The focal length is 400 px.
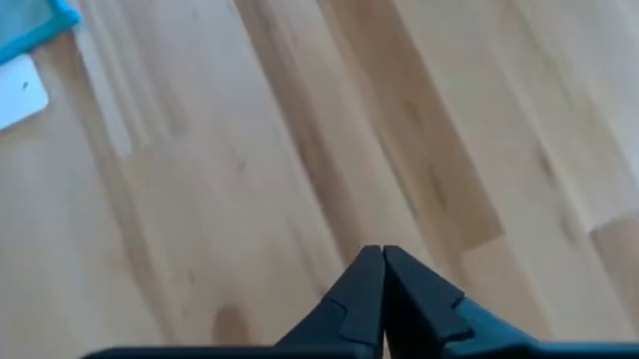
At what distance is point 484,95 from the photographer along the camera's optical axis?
228 mm

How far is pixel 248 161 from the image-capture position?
21.8cm

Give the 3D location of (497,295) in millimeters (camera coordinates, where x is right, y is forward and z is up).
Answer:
(95, 204, -62)

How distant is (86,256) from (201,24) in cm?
13.9

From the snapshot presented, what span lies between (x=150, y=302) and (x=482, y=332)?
0.18m

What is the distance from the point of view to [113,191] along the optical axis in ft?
0.70

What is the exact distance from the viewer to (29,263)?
0.673 feet

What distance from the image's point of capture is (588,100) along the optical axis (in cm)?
22.8

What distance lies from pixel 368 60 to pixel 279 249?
0.12m

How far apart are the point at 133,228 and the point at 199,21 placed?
12.0 centimetres

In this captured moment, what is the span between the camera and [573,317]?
0.661ft

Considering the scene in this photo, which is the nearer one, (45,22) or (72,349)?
(72,349)

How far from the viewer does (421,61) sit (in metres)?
0.23

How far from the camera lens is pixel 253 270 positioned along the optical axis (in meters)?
0.20

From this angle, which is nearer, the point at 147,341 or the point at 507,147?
the point at 147,341

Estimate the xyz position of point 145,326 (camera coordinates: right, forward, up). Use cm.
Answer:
(-8.5, 19.9, -7.2)

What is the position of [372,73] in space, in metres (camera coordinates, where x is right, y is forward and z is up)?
(0.031, 0.230, 0.060)

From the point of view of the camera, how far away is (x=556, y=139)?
22.3 cm

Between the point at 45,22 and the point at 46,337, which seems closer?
the point at 46,337

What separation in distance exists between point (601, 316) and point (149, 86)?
0.903 feet

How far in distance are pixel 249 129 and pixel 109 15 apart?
0.10 m
